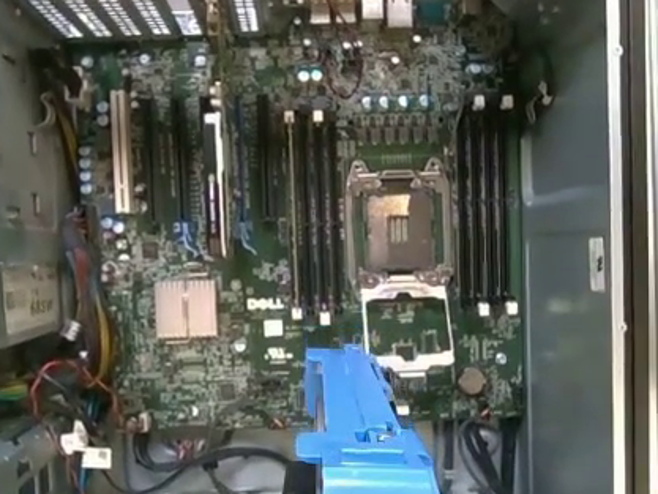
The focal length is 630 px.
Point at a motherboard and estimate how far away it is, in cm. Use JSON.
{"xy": [295, 191], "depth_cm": 46.2}
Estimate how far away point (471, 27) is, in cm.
46.0
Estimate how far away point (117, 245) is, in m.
0.463
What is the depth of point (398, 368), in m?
0.443
